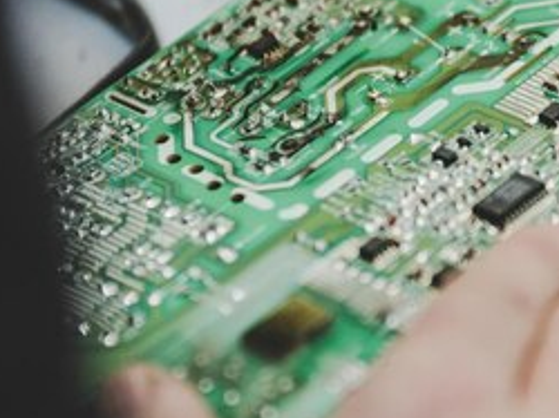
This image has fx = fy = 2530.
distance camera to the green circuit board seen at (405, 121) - 478 mm
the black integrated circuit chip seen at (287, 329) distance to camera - 437 mm
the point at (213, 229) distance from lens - 461 mm
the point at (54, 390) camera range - 322 mm
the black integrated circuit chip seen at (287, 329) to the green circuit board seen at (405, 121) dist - 59 mm
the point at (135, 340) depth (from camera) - 442 mm
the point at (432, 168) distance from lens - 466 mm
